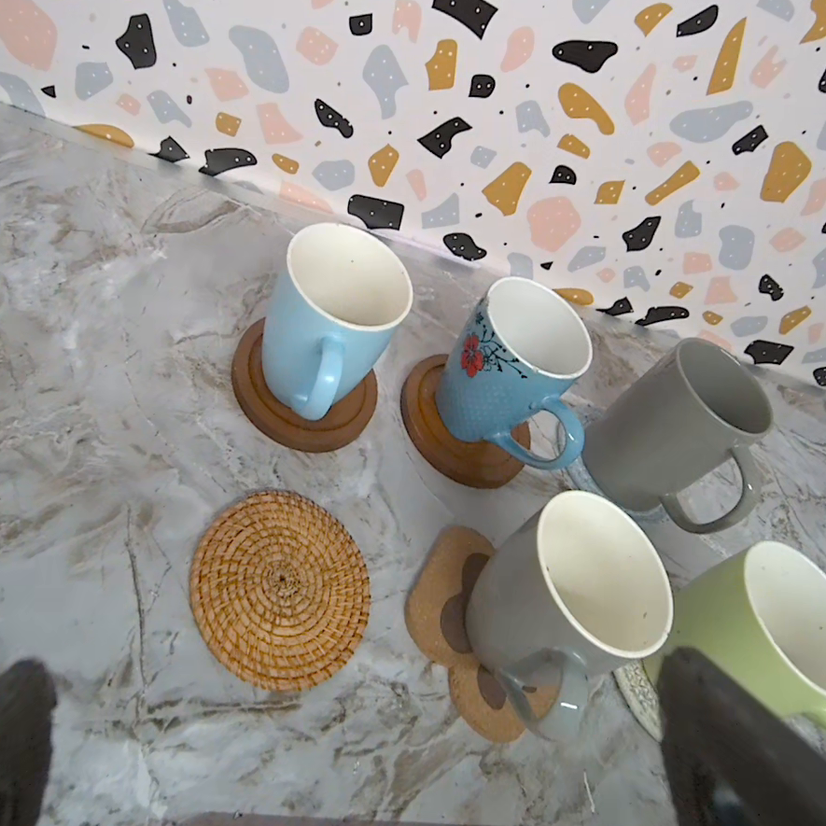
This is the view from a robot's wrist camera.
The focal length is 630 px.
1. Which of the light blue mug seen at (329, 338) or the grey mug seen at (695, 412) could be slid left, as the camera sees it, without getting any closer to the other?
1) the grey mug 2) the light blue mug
2
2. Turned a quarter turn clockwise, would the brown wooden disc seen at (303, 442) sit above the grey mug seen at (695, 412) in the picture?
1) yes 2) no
1
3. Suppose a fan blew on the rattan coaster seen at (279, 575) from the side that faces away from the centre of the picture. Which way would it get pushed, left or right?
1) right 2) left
1
